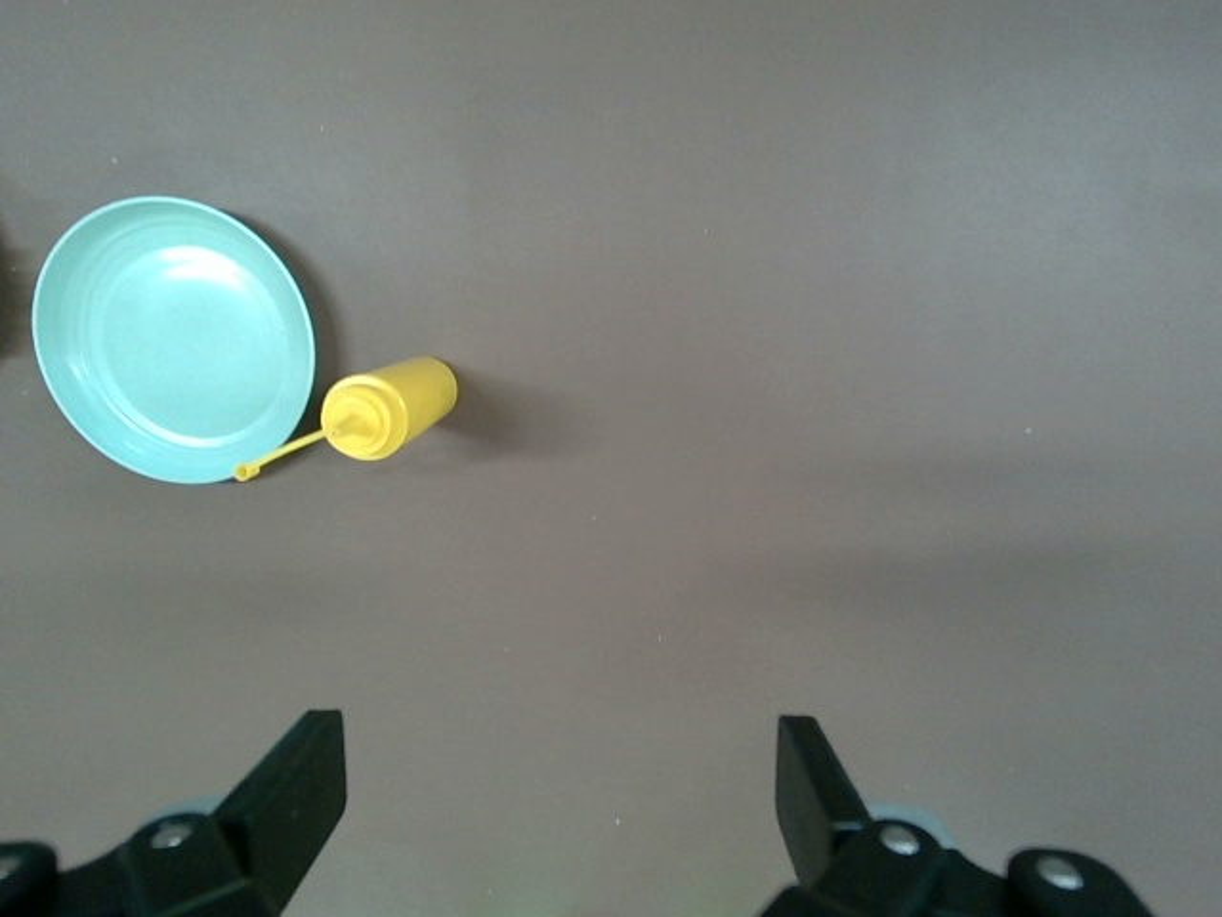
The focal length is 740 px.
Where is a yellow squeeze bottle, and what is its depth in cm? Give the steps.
Location: (375, 411)
Edges: (334, 386), (354, 458)
Span in pixels = √((354 - 334)² + (458 - 386)²) = 75 px
Real span ≈ 4.0 cm
Distance from the camera = focal length · real span / span in pixels = 740 · 4.0 / 75 = 39.5 cm
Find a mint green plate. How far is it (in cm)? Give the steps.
Location: (172, 323)
Edges: (92, 212), (251, 460)
Span in pixels = √((251 - 92)² + (460 - 212)²) = 295 px
Real span ≈ 19.3 cm
Distance from the camera = focal length · real span / span in pixels = 740 · 19.3 / 295 = 48.4 cm
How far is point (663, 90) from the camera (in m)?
0.493
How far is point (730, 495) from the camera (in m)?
0.552
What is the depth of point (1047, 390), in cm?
53.1
